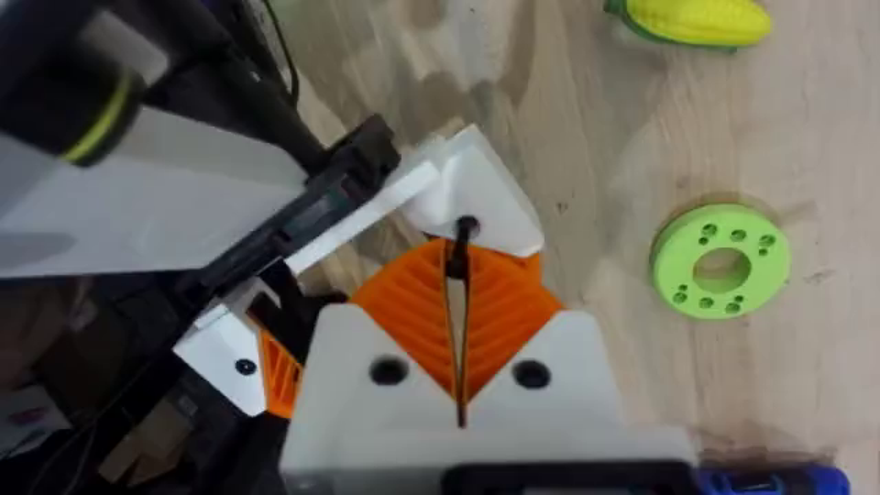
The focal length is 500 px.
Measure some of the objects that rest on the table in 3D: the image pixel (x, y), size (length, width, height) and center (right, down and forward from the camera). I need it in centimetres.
1. green round disc: [711, 261]; [8.9, 8.8, 2.2]; [20.0, 0.8, 36.2] cm

